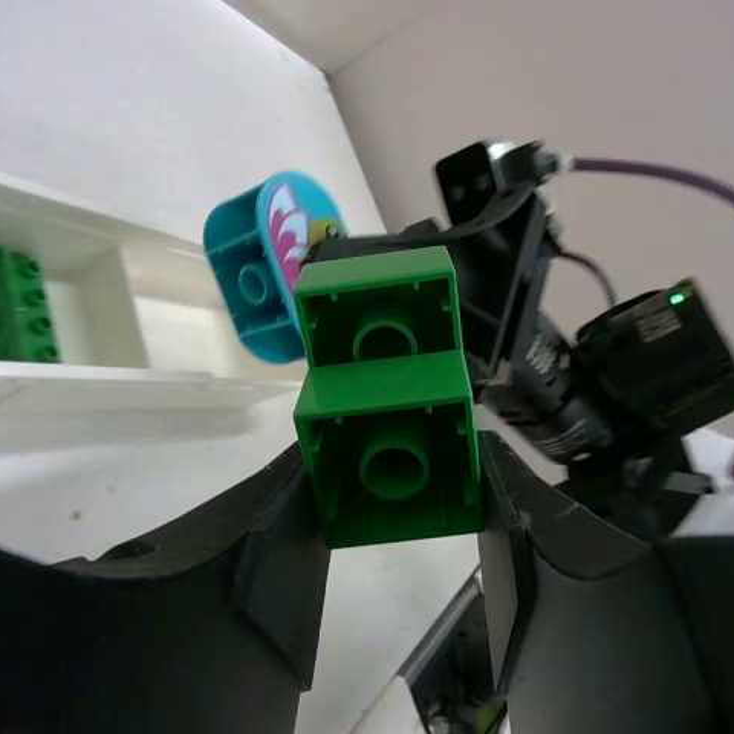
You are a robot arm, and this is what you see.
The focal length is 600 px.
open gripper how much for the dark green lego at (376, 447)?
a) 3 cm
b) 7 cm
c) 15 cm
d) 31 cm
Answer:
a
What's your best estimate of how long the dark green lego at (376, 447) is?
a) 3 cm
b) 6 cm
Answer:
b
